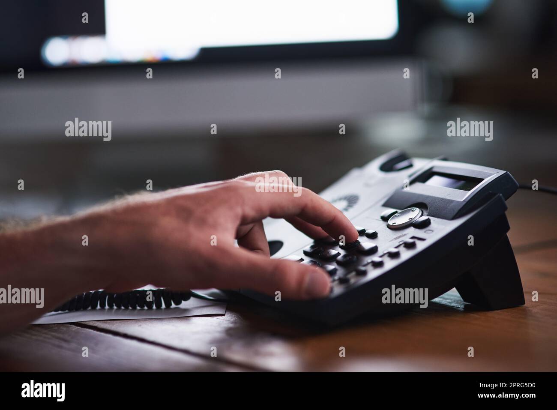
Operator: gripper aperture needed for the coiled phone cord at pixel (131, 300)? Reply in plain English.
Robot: Just about 0.5 inches.
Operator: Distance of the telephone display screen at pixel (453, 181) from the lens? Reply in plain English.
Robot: Somewhere near 26.1 inches.
